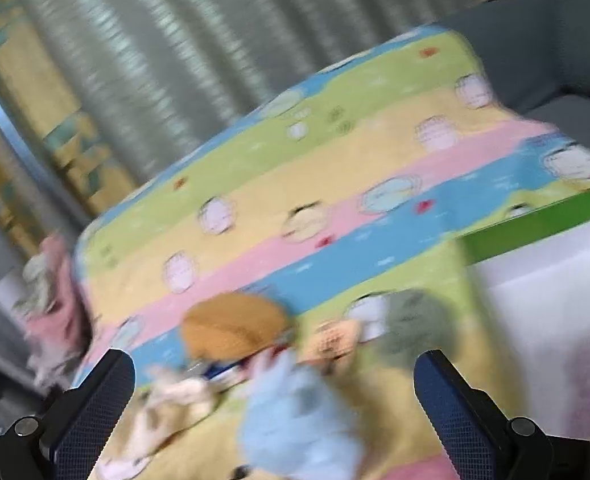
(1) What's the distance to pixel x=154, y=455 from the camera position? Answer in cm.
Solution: About 34.7 cm
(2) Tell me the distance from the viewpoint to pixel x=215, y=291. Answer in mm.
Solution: About 600 mm
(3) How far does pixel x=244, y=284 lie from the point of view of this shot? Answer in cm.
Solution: About 56.3 cm
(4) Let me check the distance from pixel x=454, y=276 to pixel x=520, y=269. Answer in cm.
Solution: About 7.9 cm
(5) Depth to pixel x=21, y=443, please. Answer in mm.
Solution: About 50 mm
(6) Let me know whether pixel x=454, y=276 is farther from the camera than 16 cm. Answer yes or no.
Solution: Yes
